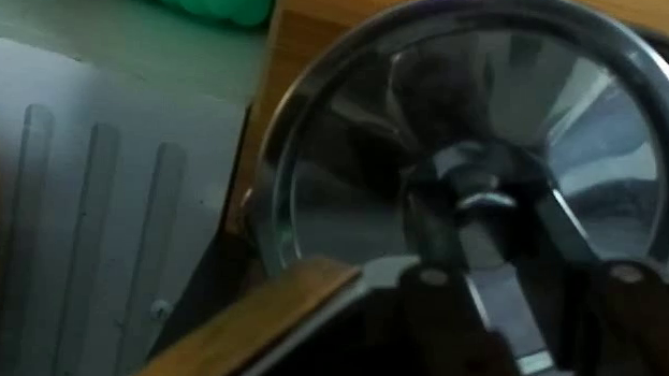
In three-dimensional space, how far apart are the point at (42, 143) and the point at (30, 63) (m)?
0.022m
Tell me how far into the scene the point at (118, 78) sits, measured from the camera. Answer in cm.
20.9cm
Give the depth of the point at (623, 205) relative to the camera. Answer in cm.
17.8cm
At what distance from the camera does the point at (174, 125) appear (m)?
0.212m
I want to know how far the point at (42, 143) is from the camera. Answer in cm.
21.8cm
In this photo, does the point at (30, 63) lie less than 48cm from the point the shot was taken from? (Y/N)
Y
